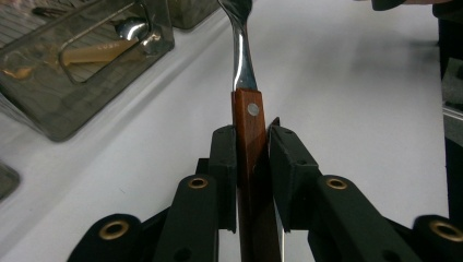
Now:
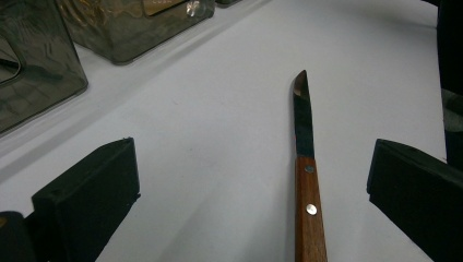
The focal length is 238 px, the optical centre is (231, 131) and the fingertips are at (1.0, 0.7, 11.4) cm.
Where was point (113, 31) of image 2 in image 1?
[33, 106]
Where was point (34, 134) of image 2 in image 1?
out of view
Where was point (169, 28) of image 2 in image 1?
[118, 81]
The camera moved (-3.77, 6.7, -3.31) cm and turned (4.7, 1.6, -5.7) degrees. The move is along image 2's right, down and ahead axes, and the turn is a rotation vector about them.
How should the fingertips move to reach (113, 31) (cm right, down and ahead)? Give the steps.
Same point in image 1: (33, 106)
Lens distortion: small
With the camera's turn undone = (33, 106) rotated by (-4.7, -1.6, 5.7) degrees = (26, 105)
Disparity in x = 26 - 113 = -87 px
Pixels from centre = 26 - 231 = -205 px
Depth = (focal length · move right - pixels from centre · move ahead) / disparity = (238 · (-3.77) - (-205) · (-3.31)) / (-87) = (-897.26 - 678.55) / (-87) = -1575.81 / (-87) = 18.1 cm
Right of the camera ≈ -9.1 cm
Down from the camera ≈ -7.7 cm
Offset = (right, down, depth) - fingertips = (-9.1, -7.7, 18.1) - (1.0, 0.7, 11.4) = (-10.1, -8.4, 6.7) cm
If I closed now, would that point be between the fingertips? no
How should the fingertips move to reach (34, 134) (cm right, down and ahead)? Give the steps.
Same point in image 1: out of view, so can't triangulate
Depth ≈ 15.2 cm
Right of the camera ≈ -12.8 cm
Down from the camera ≈ 0.2 cm
Offset = (right, down, depth) - fingertips = (-12.8, 0.2, 15.2) - (1.0, 0.7, 11.4) = (-13.8, -0.5, 3.8) cm
If I closed now, would that point be between the fingertips? no
